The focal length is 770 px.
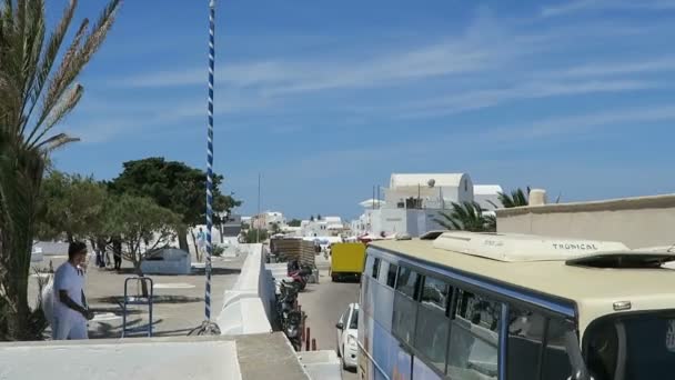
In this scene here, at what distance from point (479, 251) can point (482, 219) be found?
29934 millimetres

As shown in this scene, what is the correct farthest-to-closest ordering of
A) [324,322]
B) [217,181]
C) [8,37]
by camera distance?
[217,181]
[324,322]
[8,37]

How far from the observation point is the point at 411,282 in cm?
725

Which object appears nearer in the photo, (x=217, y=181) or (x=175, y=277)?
(x=175, y=277)

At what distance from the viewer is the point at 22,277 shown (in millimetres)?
11039

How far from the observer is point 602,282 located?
397 cm

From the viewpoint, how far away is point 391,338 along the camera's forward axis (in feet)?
25.9

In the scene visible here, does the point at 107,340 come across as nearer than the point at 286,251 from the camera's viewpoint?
Yes

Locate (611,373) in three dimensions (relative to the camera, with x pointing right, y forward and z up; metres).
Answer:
(1.26, 3.55, -0.84)

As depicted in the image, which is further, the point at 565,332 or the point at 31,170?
the point at 31,170

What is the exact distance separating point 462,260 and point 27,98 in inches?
316

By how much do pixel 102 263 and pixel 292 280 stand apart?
15995 mm

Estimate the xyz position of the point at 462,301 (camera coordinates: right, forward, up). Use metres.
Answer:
(0.89, 5.50, -0.80)

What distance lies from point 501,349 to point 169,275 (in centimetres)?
3689

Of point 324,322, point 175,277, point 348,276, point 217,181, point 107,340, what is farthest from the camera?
point 217,181

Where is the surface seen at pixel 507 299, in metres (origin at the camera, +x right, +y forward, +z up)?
(1.00, 4.51, -0.64)

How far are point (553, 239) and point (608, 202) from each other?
10087mm

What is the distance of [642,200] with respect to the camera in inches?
537

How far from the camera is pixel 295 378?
18.0 ft

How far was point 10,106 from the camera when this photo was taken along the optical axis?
10758mm

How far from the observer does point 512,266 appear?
16.6 feet

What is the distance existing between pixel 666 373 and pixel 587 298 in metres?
0.51

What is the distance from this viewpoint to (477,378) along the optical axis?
5.03 meters
